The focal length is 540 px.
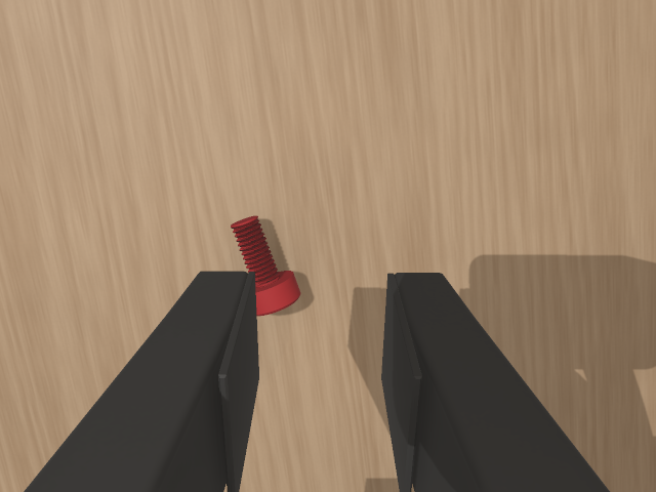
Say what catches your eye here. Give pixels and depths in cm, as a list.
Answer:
- bolt (260, 261): 17.9 cm

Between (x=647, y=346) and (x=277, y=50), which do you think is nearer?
(x=277, y=50)

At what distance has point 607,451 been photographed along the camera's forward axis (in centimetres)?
21.7

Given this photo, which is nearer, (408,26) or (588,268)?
(408,26)

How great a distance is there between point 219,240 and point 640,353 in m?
0.164

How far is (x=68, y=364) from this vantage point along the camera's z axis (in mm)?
196

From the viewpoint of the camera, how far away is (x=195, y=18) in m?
0.175

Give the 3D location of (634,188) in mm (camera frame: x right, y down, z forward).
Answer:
(110, -21, 195)

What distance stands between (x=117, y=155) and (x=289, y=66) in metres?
0.065

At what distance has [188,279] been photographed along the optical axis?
192 millimetres

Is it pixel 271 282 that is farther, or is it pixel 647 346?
pixel 647 346

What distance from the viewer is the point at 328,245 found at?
0.632ft

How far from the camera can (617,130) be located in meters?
0.191

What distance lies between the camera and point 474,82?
184 mm

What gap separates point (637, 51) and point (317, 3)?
0.361 ft

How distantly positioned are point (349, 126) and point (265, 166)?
0.031 m

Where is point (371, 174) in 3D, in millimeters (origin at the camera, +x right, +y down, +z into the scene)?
(15, -25, 189)

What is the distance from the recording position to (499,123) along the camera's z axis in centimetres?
18.8
